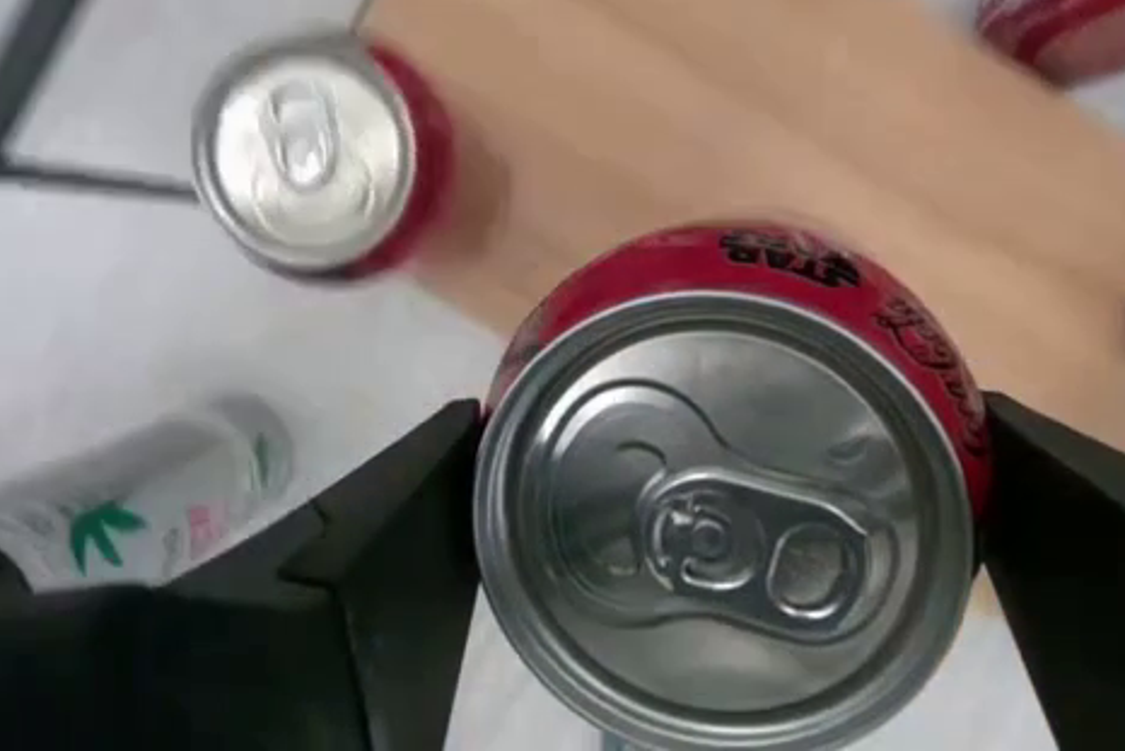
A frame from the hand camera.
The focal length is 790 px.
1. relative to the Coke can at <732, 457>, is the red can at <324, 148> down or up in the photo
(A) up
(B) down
A
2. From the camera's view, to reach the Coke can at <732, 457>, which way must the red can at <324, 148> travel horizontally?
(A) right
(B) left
A
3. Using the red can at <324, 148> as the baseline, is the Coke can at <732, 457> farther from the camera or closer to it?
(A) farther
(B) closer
B
